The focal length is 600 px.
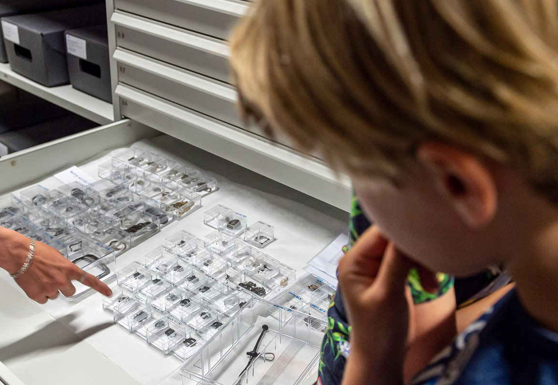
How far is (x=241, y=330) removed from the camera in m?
0.97

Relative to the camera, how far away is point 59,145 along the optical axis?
1.37 metres

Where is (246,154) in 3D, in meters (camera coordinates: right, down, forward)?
(-0.07, -0.08, 1.21)

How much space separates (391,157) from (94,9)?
65.2 inches

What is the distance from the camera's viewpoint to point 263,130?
1.21ft

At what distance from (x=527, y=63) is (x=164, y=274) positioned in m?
0.89

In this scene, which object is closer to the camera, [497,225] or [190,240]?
[497,225]

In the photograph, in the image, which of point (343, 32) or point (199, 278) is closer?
point (343, 32)

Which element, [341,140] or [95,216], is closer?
[341,140]

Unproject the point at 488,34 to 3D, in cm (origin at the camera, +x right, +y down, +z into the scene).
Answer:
(8, -6, 25)

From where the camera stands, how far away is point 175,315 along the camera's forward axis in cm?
98

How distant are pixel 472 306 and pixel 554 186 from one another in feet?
0.96

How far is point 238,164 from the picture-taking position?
1.35 meters

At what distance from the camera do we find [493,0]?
24 cm

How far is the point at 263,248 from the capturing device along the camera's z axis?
3.84 feet

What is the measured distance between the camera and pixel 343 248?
3.23 ft

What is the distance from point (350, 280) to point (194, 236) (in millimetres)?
752

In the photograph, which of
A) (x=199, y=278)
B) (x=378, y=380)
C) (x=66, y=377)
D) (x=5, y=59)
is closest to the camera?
(x=378, y=380)

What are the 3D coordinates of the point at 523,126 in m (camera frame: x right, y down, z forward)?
(0.10, -0.03, 0.26)

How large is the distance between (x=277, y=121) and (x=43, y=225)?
997 mm

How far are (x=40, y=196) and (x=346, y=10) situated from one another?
114 cm

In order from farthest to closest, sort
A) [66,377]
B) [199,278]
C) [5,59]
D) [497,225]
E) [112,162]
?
[5,59] → [112,162] → [199,278] → [66,377] → [497,225]

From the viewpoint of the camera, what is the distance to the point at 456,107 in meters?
0.26
